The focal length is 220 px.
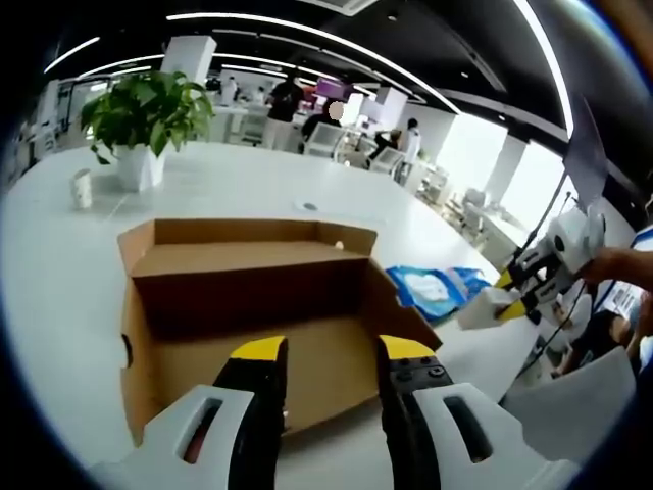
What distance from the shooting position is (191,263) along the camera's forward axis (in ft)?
0.63

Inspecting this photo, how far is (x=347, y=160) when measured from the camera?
144.00 inches

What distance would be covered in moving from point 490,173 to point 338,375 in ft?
17.76

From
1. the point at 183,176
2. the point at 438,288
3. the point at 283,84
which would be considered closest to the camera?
the point at 438,288

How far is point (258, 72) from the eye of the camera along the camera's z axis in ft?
14.12

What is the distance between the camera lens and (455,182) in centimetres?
447.1

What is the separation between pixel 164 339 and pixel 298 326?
174 mm

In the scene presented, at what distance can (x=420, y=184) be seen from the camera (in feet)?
13.33

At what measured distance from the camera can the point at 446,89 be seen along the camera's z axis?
3.71 metres

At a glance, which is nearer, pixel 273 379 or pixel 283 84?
pixel 273 379

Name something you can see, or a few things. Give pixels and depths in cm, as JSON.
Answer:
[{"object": "counter", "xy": [234, 185], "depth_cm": 52.9}]

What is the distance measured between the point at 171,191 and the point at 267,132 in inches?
100.67

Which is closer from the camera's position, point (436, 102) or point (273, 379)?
point (273, 379)

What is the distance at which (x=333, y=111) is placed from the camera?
99.61 inches

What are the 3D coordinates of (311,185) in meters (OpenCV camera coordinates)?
(-0.075, -0.195, 0.698)

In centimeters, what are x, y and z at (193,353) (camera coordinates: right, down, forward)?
(-15.6, 12.1, 17.9)

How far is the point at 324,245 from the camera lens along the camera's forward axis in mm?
364

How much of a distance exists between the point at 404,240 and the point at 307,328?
16.41 inches
